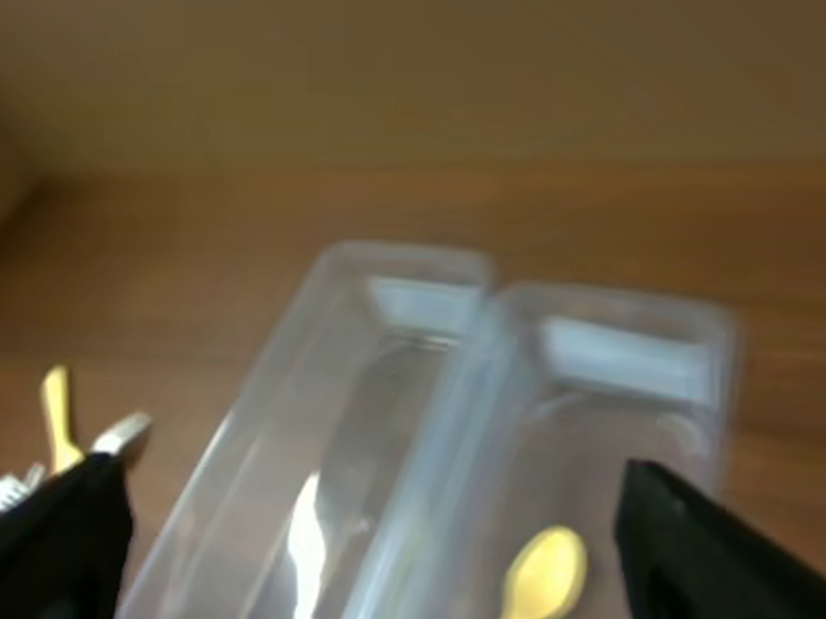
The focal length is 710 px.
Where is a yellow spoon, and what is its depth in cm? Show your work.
Pixel: (544, 578)
Edges: (508, 571), (584, 580)
Size in pixels = √((584 - 508)² + (580 - 571)²) = 77 px
Physical size ≈ 4.0 cm
Depth = focal length · physical size / size in pixels = 710 · 4.0 / 77 = 36.9 cm
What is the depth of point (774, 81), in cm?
47.6
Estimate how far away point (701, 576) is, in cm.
7.1
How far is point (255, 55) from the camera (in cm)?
64.6
